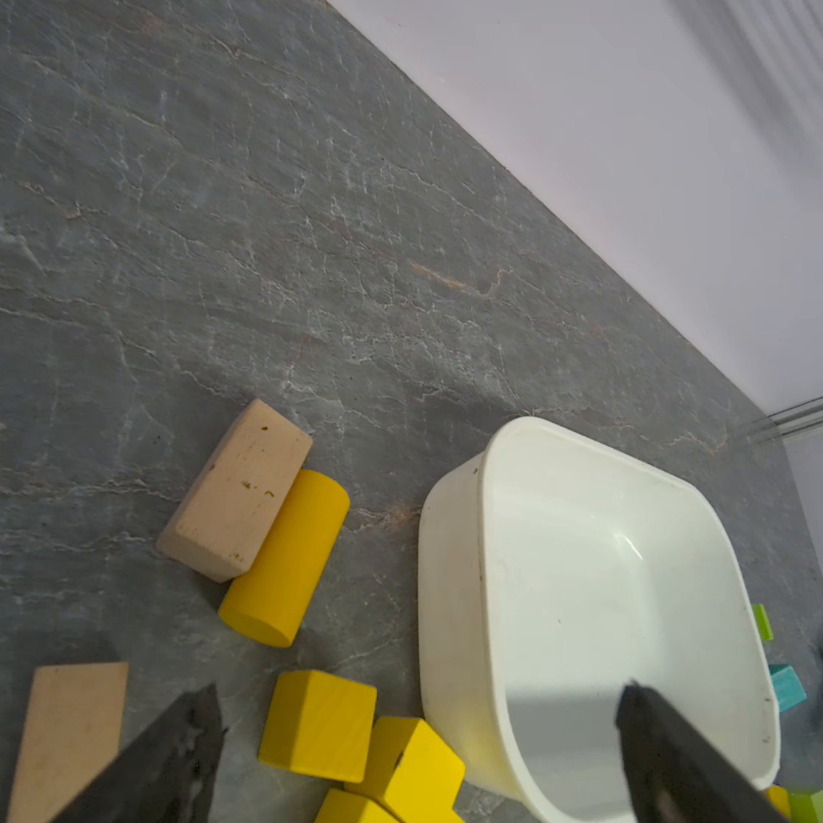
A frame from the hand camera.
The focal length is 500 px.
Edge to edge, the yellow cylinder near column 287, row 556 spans 1.0 in.
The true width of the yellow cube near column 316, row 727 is 1.5 in.
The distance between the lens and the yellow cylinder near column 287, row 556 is 7.5 in.
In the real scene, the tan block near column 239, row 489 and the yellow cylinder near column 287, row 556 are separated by 1.2 in, point to point.
